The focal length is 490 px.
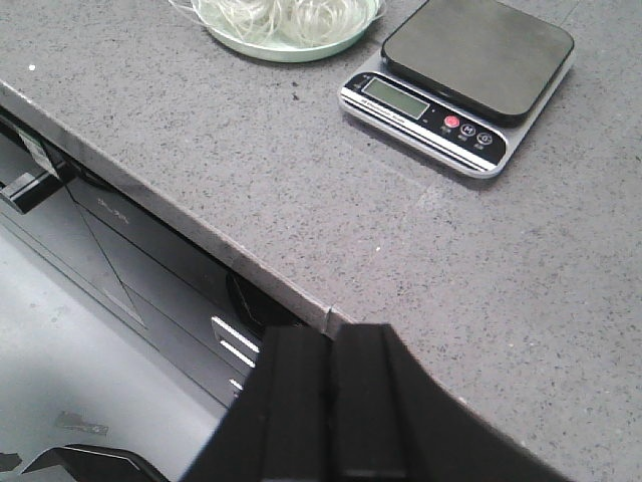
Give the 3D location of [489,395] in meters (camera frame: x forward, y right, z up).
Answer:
(0.301, 0.104, -0.100)

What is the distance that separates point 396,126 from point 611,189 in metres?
0.180

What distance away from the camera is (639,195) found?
39.9 centimetres

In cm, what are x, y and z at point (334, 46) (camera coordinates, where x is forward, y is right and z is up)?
(44.7, 1.5, 16.4)

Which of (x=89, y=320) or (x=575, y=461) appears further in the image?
(x=89, y=320)

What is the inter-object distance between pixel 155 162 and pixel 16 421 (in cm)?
98.0

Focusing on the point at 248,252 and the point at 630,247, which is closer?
the point at 248,252

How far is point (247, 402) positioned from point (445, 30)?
1.419 ft

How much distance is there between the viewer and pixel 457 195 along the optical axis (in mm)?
386

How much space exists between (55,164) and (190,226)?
10.10 inches

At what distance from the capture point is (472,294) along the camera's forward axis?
0.338m

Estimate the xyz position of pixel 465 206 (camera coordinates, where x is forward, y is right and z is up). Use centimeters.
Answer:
(38.0, 11.4, 1.8)

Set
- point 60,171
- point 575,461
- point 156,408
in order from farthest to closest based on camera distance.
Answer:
1. point 156,408
2. point 60,171
3. point 575,461

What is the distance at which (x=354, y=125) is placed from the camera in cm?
42.1

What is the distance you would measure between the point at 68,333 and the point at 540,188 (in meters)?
1.131

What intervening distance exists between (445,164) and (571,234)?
0.348 ft

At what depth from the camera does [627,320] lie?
1.100ft

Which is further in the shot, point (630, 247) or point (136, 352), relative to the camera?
point (136, 352)

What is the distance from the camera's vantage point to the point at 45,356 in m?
1.147

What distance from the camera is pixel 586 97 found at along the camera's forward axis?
461 mm

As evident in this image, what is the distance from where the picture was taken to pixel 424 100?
16.16 inches

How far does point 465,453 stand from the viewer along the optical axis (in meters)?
0.070

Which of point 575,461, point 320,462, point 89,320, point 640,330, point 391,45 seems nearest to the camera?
point 320,462
